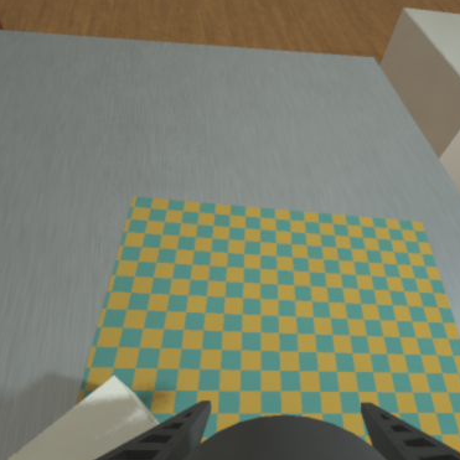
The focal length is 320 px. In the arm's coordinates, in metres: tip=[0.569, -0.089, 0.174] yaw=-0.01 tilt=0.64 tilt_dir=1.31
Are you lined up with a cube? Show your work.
Cube: at (78, 446)
Going straight down, the gripper lands at: (260, 427)
Gap right in the picture ≈ -0.090 m
Gap up in the picture ≈ -0.015 m
Picture right, in the arm's axes = (cos(yaw), sin(yaw)) = (cos(-0.01), sin(-0.01)) = (1.000, -0.010)
Picture up, in the arm's axes = (-sin(yaw), cos(yaw)) = (0.010, 1.000)
Move = gap right * picture right + gap up * picture up = -0.090 * (1.000, -0.010) + (-0.015) * (0.010, 1.000) = (-0.090, -0.014) m
Target = tip + move = (0.569, -0.089) + (-0.090, -0.014) = (0.479, -0.103) m
Length of the move = sqrt((-0.090)^2 + (-0.014)^2) = 0.091 m
Lined up (within 0.02 m)? 0.091 >= 0.02, so no
